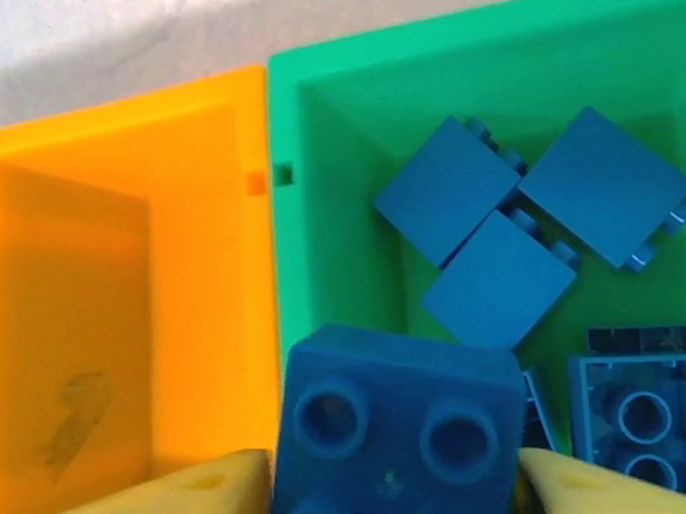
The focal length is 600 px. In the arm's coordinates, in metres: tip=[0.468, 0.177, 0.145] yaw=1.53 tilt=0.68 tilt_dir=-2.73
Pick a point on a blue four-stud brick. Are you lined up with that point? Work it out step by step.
Blue four-stud brick: at (396, 467)
Where the gripper would land if lowered straight down: (390, 481)
Error right in the image ≈ 0.006 m
Error up in the image ≈ 0.005 m
Image right, in the arm's axes = (cos(yaw), sin(yaw)) = (cos(1.53), sin(1.53)) = (0.041, 0.999)
Image up, in the arm's axes = (-sin(yaw), cos(yaw)) = (-0.999, 0.041)
Move = error right · image right + error up · image up = 0.006 · (0.041, 0.999) + 0.005 · (-0.999, 0.041) = (-0.005, 0.006) m
Goal = tip + move = (0.468, 0.177) + (-0.005, 0.006) = (0.463, 0.183) m
Distance to move = √((-0.005)² + 0.006²) = 0.008 m
Lined up (within 0.02 m)? 0.008 < 0.02, so yes
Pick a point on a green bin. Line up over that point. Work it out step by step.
Green bin: at (510, 19)
Where the gripper would land if lowered straight down: (390, 481)
Error right in the image ≈ 0.017 m
Error up in the image ≈ 0.098 m
Image right, in the arm's axes = (cos(yaw), sin(yaw)) = (cos(1.53), sin(1.53)) = (0.041, 0.999)
Image up, in the arm's axes = (-sin(yaw), cos(yaw)) = (-0.999, 0.041)
Move = error right · image right + error up · image up = 0.017 · (0.041, 0.999) + 0.098 · (-0.999, 0.041) = (-0.097, 0.021) m
Goal = tip + move = (0.468, 0.177) + (-0.097, 0.021) = (0.371, 0.198) m
Distance to move = √((-0.097)² + 0.021²) = 0.099 m
Lined up already (within 0.02 m)? 0.099 ≥ 0.02, so no
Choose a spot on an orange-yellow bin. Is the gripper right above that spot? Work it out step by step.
Orange-yellow bin: at (99, 285)
Where the gripper would land if lowered straight down: (390, 481)
Error right in the image ≈ -0.159 m
Error up in the image ≈ 0.047 m
Image right, in the arm's axes = (cos(yaw), sin(yaw)) = (cos(1.53), sin(1.53)) = (0.041, 0.999)
Image up, in the arm's axes = (-sin(yaw), cos(yaw)) = (-0.999, 0.041)
Move = error right · image right + error up · image up = -0.159 · (0.041, 0.999) + 0.047 · (-0.999, 0.041) = (-0.053, -0.157) m
Goal = tip + move = (0.468, 0.177) + (-0.053, -0.157) = (0.415, 0.020) m
Distance to move = √((-0.053)² + (-0.157)²) = 0.166 m
Lined up (within 0.02 m)? 0.166 ≥ 0.02, so no
